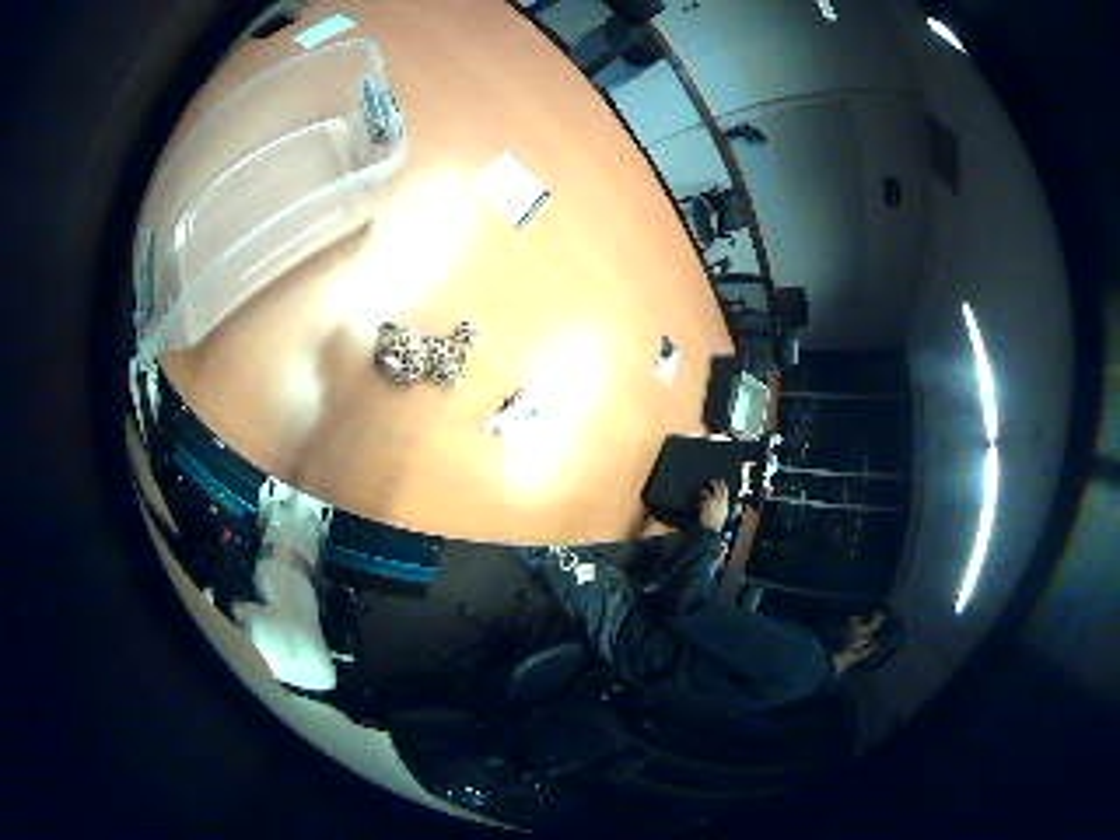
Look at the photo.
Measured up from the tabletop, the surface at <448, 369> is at 64 mm.
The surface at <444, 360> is 64 mm above the tabletop.
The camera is 490 mm above the tabletop.
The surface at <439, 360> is 61 mm above the tabletop.
